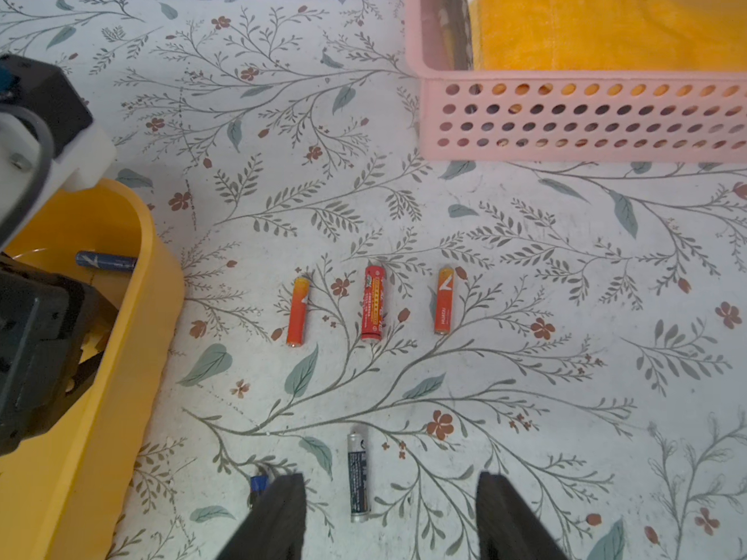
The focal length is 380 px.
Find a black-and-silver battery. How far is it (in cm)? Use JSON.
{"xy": [357, 450], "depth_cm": 21.8}
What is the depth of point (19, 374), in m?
0.151
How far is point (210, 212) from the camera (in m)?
0.291
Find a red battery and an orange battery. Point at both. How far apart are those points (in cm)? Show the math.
Red battery: at (373, 276), depth ≈ 25.6 cm
Orange battery: at (297, 318), depth ≈ 24.9 cm
Gap across the image ≈ 5.6 cm
Depth gap = 25.6 - 24.9 = 0.7 cm
Total distance = √(gap across the image² + depth gap²) = √(5.6² + 0.7²) = 5.6 cm
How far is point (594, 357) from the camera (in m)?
0.248
